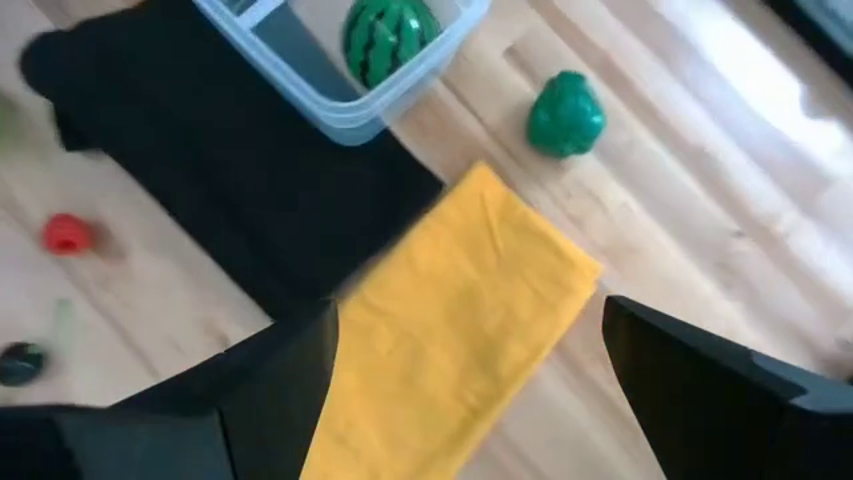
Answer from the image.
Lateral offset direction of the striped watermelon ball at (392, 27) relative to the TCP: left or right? left
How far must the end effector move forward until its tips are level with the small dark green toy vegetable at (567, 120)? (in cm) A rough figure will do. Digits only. 18
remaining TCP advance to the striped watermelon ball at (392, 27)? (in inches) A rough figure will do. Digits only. 7
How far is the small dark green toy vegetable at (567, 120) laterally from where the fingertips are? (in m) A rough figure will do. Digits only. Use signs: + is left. -0.07
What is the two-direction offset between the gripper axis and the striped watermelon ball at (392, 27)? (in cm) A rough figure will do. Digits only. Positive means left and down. (4, -8)
